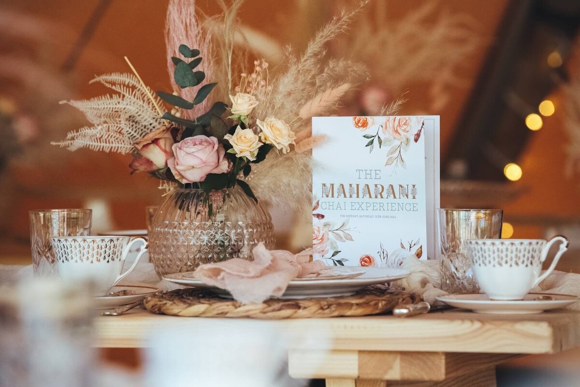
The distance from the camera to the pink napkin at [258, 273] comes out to 1.15m.
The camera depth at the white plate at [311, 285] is 1.15m.
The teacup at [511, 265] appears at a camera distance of 1.14m.
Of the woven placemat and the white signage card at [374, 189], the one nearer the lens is the woven placemat.
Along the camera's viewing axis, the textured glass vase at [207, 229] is 1.44m out.
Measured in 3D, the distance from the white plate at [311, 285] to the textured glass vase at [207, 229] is 0.33m.
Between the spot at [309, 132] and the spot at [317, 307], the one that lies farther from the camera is the spot at [309, 132].
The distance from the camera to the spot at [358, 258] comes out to 1.44m.
